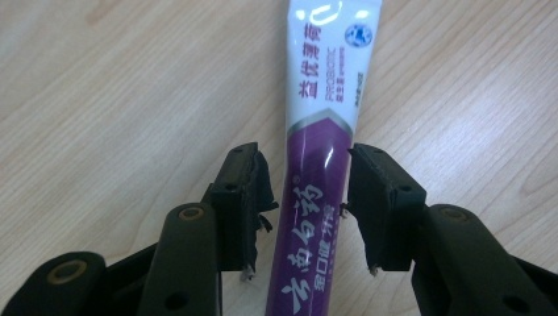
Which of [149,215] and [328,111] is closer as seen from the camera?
[328,111]

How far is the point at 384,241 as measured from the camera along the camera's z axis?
7.7 centimetres

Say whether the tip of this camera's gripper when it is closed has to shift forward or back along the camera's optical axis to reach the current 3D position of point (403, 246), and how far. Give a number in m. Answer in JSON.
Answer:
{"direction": "back", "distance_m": 0.035}

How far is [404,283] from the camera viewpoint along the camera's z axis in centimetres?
14.4

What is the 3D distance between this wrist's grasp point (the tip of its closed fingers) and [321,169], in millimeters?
12

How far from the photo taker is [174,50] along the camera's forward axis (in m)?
0.15

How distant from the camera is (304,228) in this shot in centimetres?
12.0

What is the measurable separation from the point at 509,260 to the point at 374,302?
0.10 meters

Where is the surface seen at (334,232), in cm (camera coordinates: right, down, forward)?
(2.4, 3.2, 12.4)

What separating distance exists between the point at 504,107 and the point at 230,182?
144 millimetres

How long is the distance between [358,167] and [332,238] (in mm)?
42

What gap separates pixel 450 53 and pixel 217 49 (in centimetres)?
12.0

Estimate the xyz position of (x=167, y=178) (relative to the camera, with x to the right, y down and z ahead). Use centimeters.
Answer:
(-6.0, 1.1, 15.3)

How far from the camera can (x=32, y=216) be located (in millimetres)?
158

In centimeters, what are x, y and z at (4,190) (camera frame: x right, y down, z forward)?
(-15.4, 1.8, 15.9)

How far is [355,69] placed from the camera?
5.14 inches

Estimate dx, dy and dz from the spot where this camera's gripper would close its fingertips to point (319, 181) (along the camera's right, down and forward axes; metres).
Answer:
(0.007, 0.008, 0.009)

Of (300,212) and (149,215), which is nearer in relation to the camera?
(300,212)

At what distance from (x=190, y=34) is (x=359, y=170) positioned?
0.386 ft

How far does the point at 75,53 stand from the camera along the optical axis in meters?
0.16

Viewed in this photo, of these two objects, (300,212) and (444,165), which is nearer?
(300,212)

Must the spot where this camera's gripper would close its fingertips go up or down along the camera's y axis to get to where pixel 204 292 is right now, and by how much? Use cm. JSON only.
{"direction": "down", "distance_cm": 2.2}

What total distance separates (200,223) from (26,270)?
0.16 m

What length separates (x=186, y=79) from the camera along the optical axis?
153 millimetres

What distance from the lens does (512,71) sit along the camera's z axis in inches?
5.56
